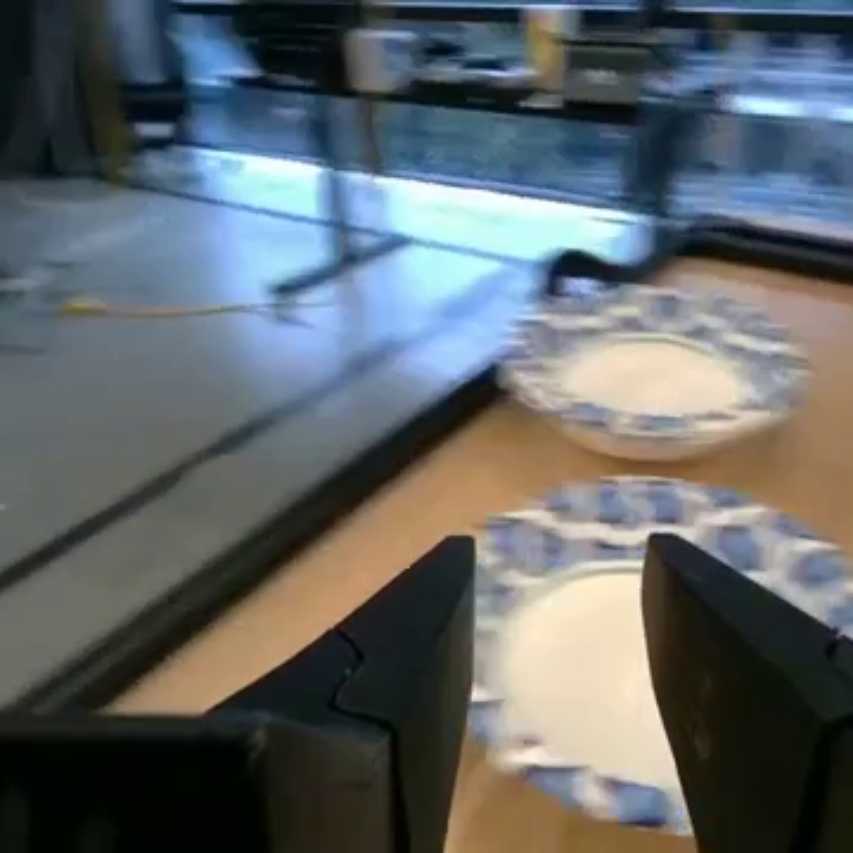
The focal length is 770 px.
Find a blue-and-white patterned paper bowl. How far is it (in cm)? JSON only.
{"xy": [662, 370], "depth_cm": 52.6}
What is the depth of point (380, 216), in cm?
361.1
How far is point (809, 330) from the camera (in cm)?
63.6
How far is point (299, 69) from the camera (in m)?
2.246
